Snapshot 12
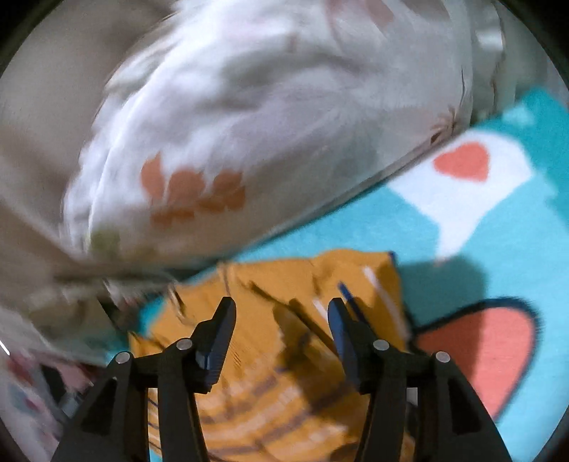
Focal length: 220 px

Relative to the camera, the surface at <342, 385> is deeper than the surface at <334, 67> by 40 mm.
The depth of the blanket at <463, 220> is 129 mm.
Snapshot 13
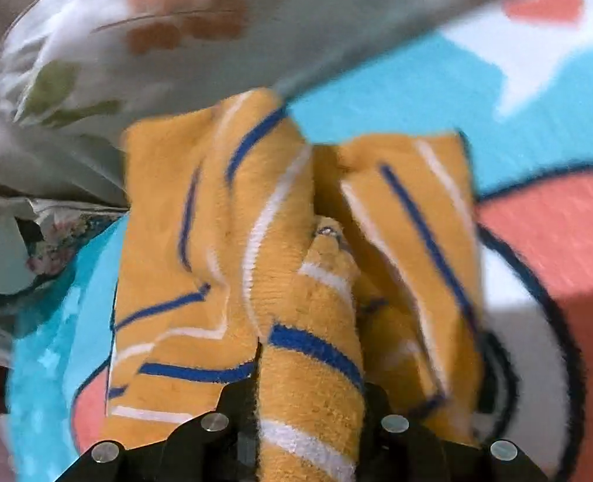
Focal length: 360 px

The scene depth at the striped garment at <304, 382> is 74 mm.
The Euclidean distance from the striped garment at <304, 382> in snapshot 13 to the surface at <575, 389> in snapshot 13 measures 115 mm.
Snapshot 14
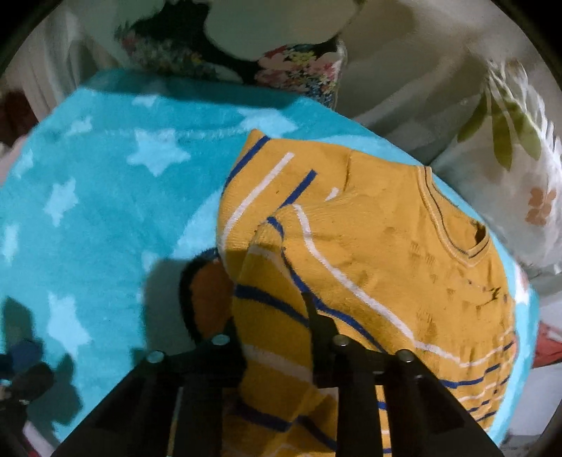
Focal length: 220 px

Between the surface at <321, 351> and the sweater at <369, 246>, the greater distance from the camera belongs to the sweater at <369, 246>.
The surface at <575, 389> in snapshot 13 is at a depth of 101 mm.
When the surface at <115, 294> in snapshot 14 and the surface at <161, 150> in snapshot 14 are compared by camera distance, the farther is the surface at <161, 150> in snapshot 14.
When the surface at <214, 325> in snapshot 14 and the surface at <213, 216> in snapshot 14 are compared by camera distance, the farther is the surface at <213, 216> in snapshot 14.
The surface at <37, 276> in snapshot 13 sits 387 mm from the camera.
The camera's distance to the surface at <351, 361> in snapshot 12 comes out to 70 mm.
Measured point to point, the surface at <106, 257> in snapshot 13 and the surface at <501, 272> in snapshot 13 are 370 mm apart.
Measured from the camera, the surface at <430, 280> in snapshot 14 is 141 mm away.
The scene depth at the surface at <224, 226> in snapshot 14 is 128 mm.
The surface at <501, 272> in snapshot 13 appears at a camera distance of 137 mm.
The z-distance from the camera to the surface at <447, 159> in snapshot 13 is 153 mm.
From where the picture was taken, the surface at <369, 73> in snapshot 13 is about 217 mm away.
